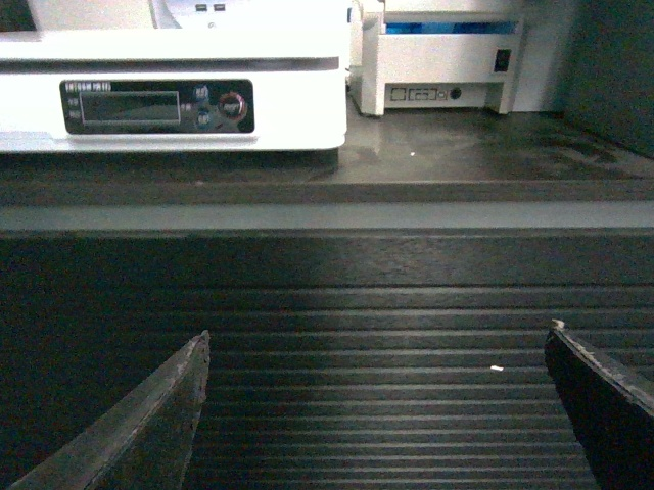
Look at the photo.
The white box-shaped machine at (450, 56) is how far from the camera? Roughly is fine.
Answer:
roughly 44 cm
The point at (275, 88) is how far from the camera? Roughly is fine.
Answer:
roughly 28 cm
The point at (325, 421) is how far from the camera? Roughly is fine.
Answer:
roughly 40 cm
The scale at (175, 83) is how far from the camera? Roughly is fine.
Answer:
roughly 28 cm
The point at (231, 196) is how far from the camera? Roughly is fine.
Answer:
roughly 29 cm
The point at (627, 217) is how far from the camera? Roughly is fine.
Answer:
roughly 31 cm
